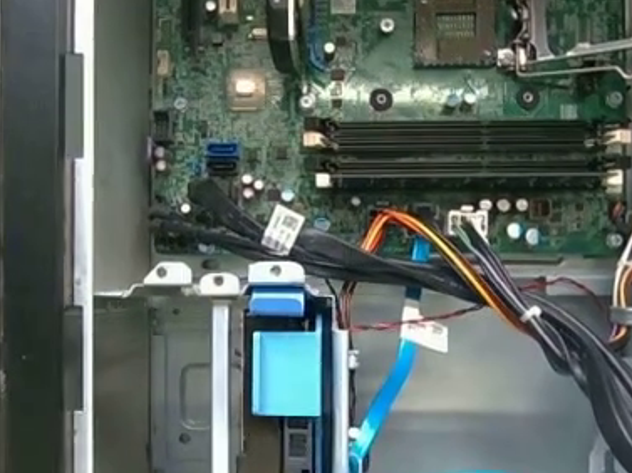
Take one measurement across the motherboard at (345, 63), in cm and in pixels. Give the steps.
Physical size ≈ 23.7 cm
Edges: (155, 58), (618, 71)
Apparent size = √((618 - 155)² + (71 - 58)²) = 463 px
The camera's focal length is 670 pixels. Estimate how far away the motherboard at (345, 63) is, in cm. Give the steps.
Distance = focal length · physical size / apparent size = 670 · 23.7 / 463 = 34.3 cm
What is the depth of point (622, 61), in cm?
32.2
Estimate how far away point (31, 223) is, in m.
0.195
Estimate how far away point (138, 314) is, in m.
0.343
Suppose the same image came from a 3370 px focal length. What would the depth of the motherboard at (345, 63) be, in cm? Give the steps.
Distance = focal length · physical size / apparent size = 3370 · 23.7 / 463 = 172.5 cm
